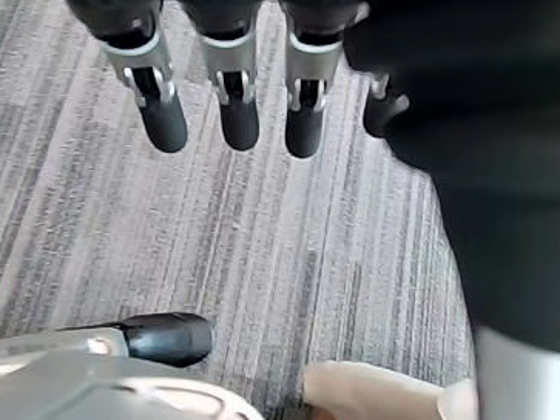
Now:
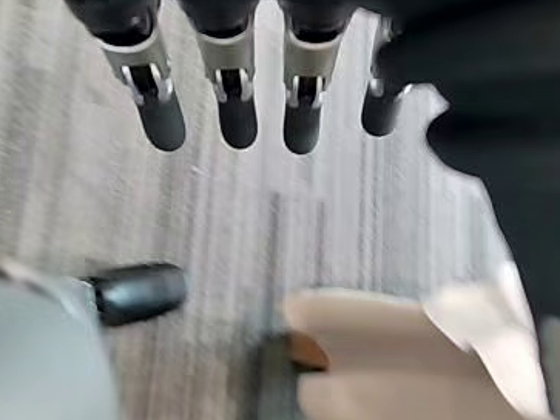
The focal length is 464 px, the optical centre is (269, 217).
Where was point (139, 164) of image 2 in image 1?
[182, 216]
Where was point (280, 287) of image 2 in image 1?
[307, 350]
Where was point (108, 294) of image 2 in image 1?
[134, 341]
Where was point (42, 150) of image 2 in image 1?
[94, 198]
